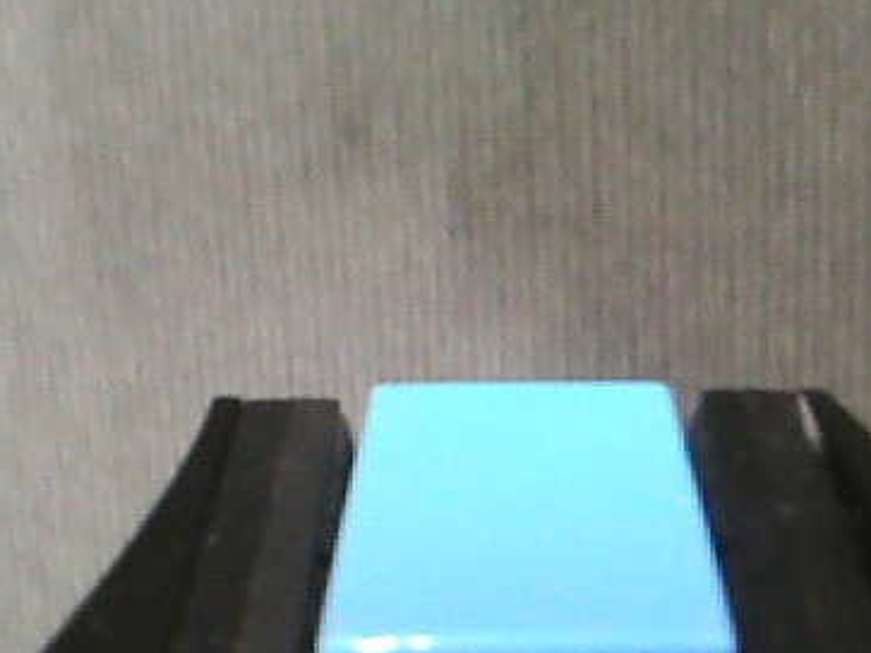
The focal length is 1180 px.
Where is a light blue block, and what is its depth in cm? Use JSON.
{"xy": [529, 610], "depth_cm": 7.8}
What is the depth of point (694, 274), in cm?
16.3
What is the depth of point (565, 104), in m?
0.161
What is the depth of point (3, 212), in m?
0.171
